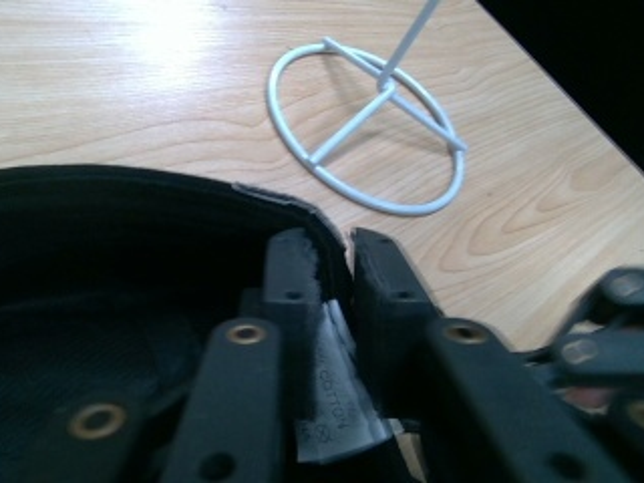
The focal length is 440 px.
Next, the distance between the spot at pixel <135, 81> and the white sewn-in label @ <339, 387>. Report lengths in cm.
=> 19.3 cm
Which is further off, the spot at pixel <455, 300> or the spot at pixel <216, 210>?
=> the spot at pixel <455, 300>
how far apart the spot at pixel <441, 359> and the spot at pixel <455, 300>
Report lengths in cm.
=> 17.4 cm
